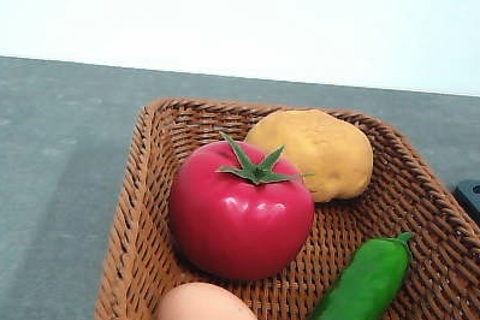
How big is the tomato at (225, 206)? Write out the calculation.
Actual span ≈ 8.0 cm
Edge pixels: (171, 192), (309, 228)
Span in the image = √((309 − 171)² + (228 − 192)²) = 143 px
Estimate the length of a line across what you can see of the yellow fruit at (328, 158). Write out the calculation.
Actual span ≈ 8.2 cm
Edge pixels: (276, 112), (363, 188)
Span in the image = √((363 − 276)² + (188 − 112)²) = 116 px
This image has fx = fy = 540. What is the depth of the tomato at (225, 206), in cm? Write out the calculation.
Distance from the camera = focal length × actual span / span in the image = 540 × 8.0 / 143 = 30.2 cm
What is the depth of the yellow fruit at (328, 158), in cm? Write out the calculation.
Distance from the camera = focal length × actual span / span in the image = 540 × 8.2 / 116 = 38.2 cm
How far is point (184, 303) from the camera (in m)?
0.251
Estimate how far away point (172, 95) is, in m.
0.637
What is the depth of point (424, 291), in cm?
30.4
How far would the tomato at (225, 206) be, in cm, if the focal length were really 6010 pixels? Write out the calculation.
Distance from the camera = focal length × actual span / span in the image = 6010 × 8.0 / 143 = 336.2 cm
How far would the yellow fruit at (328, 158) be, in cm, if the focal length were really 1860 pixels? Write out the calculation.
Distance from the camera = focal length × actual span / span in the image = 1860 × 8.2 / 116 = 131.5 cm
